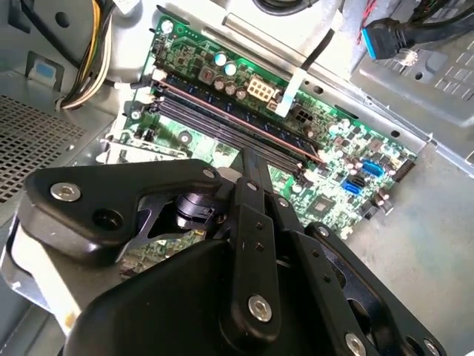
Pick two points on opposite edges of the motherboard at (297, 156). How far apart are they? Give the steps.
Real size ≈ 23.6 cm
Edge pixels: (140, 90), (389, 196)
Size in pixels = √((389 − 140)² + (196 − 90)²) = 271 px
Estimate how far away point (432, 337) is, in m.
0.09
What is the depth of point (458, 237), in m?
0.21
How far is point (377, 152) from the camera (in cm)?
26.1
